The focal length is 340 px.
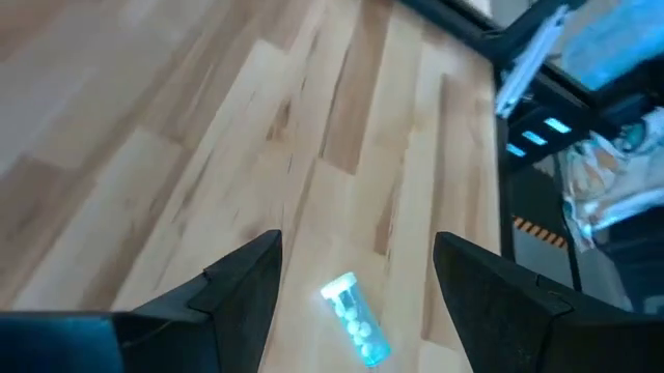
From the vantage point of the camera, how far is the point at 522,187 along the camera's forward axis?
1.902 m

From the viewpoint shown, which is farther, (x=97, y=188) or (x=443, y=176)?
(x=443, y=176)

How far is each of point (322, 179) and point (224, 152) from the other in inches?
3.32

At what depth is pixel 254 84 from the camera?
30.5 cm

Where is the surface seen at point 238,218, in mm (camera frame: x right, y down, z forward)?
(-71, 21, 250)

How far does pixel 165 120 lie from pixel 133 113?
0.072ft

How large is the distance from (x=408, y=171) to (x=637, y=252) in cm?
224.4

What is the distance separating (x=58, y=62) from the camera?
0.237 metres

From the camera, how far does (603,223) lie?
205.6 cm

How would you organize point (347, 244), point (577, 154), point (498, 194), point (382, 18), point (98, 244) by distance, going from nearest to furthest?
point (98, 244) → point (347, 244) → point (498, 194) → point (382, 18) → point (577, 154)

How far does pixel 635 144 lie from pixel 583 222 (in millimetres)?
809

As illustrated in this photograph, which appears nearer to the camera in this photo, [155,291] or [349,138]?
[155,291]

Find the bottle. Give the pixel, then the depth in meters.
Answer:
[353,318], 0.244 meters

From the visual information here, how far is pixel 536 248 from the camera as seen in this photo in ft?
5.992

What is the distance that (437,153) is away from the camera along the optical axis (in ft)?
1.234

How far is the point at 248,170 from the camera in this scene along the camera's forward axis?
269 mm

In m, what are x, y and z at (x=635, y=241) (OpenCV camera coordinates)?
(1.705, 0.299, 1.882)

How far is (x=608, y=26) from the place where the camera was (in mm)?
2612
